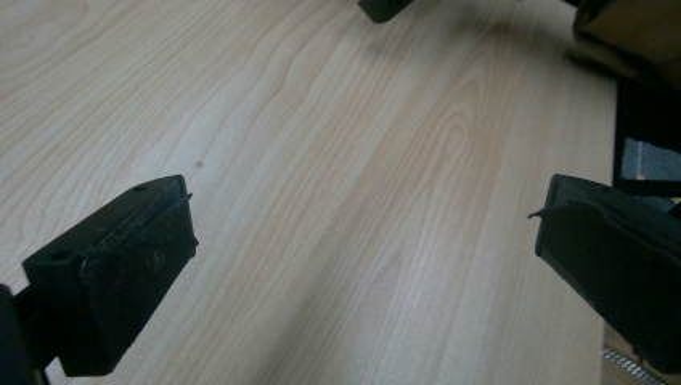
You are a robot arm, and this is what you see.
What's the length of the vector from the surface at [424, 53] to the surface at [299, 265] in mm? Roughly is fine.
roughly 189 millimetres
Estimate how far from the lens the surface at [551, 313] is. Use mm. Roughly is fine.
I'd say 189 millimetres.
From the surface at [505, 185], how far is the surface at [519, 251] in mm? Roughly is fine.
~44 millimetres
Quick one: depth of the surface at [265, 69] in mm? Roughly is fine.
About 220 millimetres from the camera.
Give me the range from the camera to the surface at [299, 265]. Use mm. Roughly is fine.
The depth is 169 millimetres.
